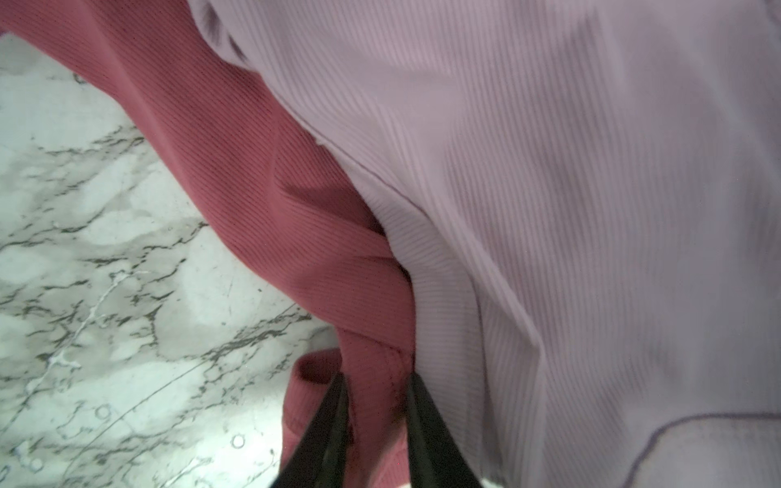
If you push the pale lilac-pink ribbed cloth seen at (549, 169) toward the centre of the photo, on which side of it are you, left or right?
right

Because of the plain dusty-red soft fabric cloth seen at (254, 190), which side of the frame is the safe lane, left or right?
right

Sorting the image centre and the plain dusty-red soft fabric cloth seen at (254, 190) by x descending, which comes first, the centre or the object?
the centre

